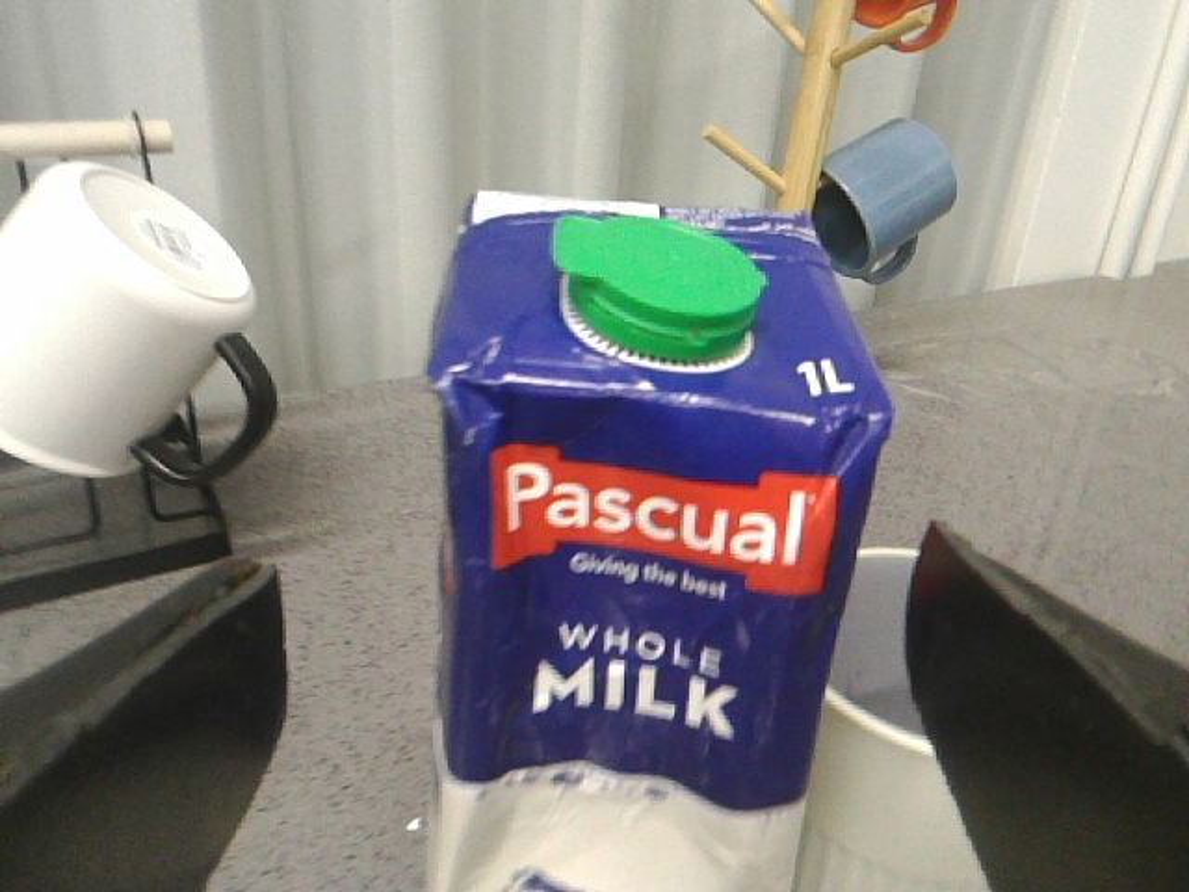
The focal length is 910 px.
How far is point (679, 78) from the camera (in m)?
0.662
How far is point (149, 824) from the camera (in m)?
0.072
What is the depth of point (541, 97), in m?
0.618
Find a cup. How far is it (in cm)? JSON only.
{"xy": [125, 296], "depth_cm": 31.6}
